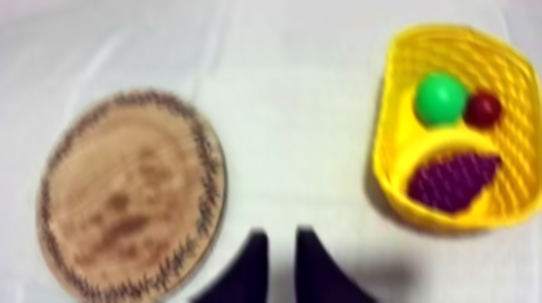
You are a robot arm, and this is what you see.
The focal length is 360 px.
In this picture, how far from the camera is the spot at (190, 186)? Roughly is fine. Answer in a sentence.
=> The spot at (190, 186) sits 17 inches from the camera.
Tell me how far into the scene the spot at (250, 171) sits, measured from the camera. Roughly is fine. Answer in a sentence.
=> From the viewpoint of this photo, the spot at (250, 171) is 17 inches away.
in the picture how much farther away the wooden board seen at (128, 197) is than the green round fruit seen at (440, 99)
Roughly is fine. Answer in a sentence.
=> In this image, the wooden board seen at (128, 197) is behind the green round fruit seen at (440, 99) by roughly 3 inches.
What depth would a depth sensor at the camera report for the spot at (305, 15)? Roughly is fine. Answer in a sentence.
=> In this image, the depth of the spot at (305, 15) is roughly 20 inches.
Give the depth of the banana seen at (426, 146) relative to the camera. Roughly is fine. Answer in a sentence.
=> The banana seen at (426, 146) appears at a camera distance of 14 inches.
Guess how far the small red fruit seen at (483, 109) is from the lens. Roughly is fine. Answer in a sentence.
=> Relative to the camera, the small red fruit seen at (483, 109) sits at a depth of 15 inches.
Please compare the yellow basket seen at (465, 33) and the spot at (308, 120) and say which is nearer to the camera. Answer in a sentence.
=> Comparing the yellow basket seen at (465, 33) with the spot at (308, 120), the nearer to the camera is the yellow basket seen at (465, 33).
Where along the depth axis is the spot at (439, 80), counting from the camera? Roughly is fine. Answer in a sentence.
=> By my estimate, the spot at (439, 80) is 15 inches from the camera.
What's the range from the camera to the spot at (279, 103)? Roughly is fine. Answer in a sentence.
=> The distance between the lens and the spot at (279, 103) is 18 inches.
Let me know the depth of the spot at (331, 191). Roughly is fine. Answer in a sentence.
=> Looking through the camera, the spot at (331, 191) is about 16 inches away.
